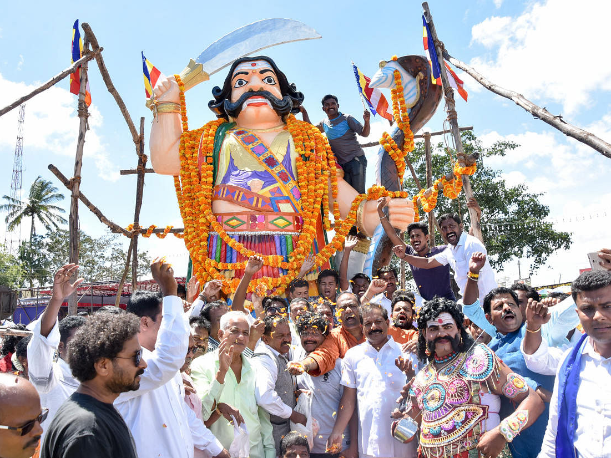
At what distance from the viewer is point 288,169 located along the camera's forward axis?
7.65 m

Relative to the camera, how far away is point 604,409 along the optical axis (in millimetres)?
2237

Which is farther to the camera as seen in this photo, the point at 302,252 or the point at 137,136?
the point at 137,136

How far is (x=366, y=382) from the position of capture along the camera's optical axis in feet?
11.5

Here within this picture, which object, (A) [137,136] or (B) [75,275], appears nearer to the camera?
(B) [75,275]

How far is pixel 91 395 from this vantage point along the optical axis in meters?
1.93

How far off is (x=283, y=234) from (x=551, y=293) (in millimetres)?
4075

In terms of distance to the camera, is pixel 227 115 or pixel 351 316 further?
pixel 227 115

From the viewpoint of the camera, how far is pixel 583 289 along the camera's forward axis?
2.42 metres

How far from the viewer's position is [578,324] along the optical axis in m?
3.36

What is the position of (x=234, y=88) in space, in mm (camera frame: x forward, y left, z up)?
(8023, 1072, 2116)

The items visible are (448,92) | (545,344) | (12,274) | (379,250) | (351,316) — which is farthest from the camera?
(12,274)

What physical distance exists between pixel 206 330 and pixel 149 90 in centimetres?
495

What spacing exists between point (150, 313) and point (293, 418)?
1545 millimetres

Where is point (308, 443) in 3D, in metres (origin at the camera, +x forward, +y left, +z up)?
(3.57, -0.02, -1.45)

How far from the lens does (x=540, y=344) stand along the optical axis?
9.51 ft

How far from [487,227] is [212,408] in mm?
14992

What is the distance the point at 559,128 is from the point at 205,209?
489cm

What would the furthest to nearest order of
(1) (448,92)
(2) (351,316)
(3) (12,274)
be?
1. (3) (12,274)
2. (1) (448,92)
3. (2) (351,316)

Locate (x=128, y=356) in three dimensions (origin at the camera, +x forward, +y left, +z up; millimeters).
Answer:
(2017, 672, -485)

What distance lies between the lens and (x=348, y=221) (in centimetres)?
770

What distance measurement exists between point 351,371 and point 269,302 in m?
1.75

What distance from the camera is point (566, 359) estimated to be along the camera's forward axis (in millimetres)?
2466
